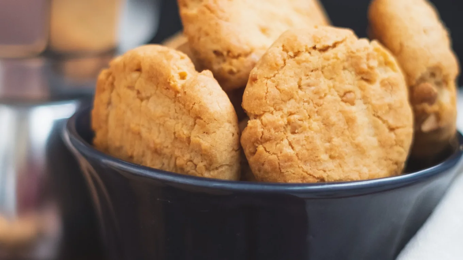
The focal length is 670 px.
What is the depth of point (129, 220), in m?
0.238
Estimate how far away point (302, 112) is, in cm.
22.6
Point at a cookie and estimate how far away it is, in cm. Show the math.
Position in the image: (325, 109)
Edges: (245, 109), (410, 108)
Span in the image = √((410 − 245)² + (109 − 108)²) = 165 px
Actual span ≈ 5.6 cm
Depth = focal length × actual span / span in the image = 670 × 5.6 / 165 = 22.7 cm
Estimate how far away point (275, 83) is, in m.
0.225
